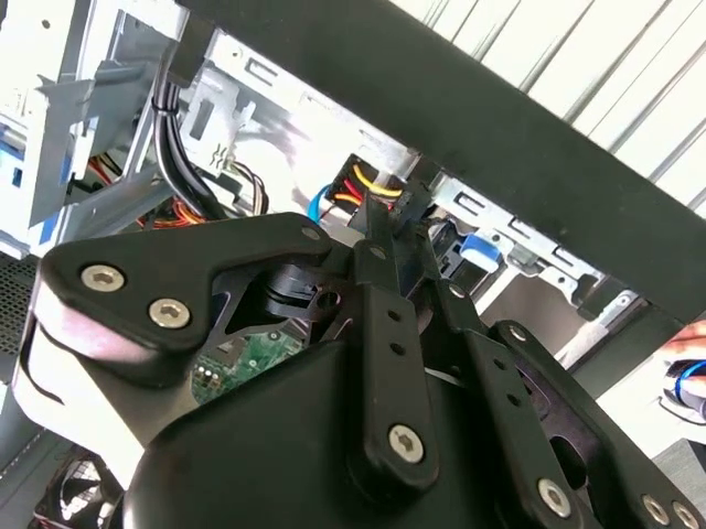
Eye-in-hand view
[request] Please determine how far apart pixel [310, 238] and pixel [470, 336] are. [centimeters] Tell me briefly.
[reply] The real-world distance between pixel [310, 238] and pixel [470, 336] is approximately 4.7 cm.
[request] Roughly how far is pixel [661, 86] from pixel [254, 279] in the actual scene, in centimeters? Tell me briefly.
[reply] A straight line from pixel [661, 86] to pixel [254, 279] would be 33.2 cm long.
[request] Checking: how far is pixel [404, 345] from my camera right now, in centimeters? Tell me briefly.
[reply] Measured from the camera, pixel [404, 345] is 8.5 cm away.
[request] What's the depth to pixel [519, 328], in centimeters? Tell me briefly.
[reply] Pixel [519, 328] lies at roughly 12.3 cm from the camera.
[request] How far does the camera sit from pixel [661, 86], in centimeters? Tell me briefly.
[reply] The distance between the lens and pixel [661, 86] is 30.0 cm.
